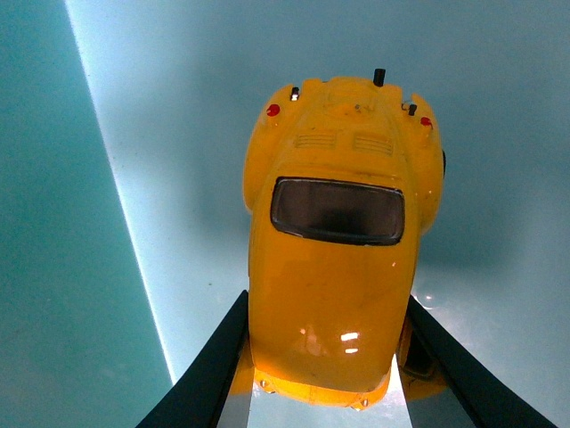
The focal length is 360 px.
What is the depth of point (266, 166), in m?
0.08
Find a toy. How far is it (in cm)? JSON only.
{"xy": [337, 258], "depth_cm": 7.2}
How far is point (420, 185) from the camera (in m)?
0.08
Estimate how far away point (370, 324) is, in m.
0.07
